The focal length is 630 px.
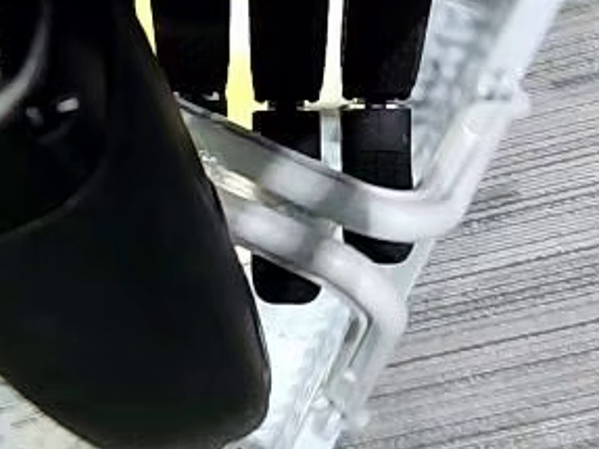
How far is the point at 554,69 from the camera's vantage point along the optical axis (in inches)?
24.75

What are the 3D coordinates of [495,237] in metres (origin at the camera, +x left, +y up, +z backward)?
(-0.180, -0.010, -0.605)

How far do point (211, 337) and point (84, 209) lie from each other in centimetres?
2.5

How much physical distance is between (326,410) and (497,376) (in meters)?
0.421

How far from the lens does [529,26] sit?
7.59 inches

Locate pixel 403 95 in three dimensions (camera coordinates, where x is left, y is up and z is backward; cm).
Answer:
(-1.9, 2.4, -11.9)

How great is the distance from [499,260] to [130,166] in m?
0.582

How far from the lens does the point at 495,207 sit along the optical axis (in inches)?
23.96

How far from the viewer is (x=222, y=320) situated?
0.071m

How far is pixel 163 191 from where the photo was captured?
0.059m

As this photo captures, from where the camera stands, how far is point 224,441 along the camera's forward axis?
0.087 meters

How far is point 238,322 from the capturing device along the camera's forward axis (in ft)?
0.244

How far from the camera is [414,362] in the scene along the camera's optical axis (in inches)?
23.11

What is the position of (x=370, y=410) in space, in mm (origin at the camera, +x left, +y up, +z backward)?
(-61, -164, -581)

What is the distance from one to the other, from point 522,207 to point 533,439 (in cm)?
20.4

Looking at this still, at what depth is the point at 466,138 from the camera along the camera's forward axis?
6.18 inches
